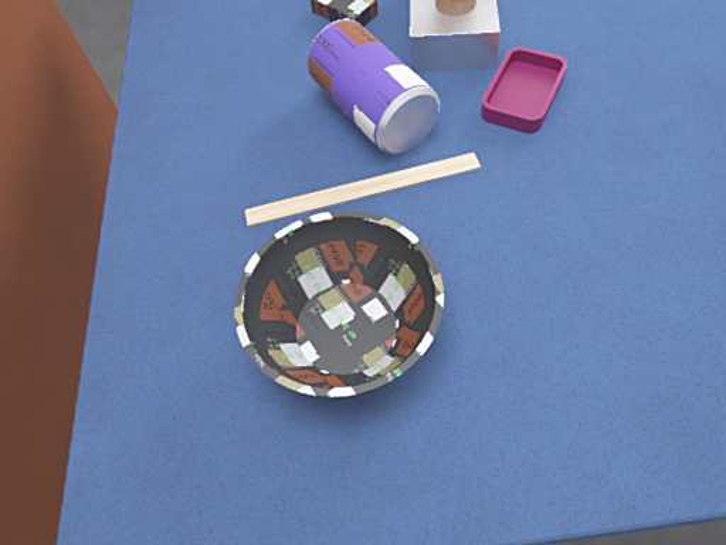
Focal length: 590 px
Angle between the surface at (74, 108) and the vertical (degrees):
0°
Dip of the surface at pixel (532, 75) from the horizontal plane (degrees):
0°
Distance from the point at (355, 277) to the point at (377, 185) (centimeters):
9.6 centimetres
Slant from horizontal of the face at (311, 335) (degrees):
0°
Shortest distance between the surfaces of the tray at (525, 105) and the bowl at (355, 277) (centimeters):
17.3 centimetres
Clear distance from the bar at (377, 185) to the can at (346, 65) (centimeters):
1.7 centimetres
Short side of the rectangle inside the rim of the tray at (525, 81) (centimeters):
4.9 centimetres
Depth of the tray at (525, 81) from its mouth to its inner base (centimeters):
1.3 centimetres
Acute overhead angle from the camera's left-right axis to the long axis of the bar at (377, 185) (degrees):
14°
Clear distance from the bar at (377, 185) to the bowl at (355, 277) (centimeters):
6.2 centimetres
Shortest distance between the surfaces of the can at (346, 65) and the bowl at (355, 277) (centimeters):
9.2 centimetres
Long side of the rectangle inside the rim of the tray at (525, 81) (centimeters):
8.0 centimetres
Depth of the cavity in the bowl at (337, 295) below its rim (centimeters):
4.9 centimetres
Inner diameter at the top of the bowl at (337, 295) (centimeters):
13.2 centimetres
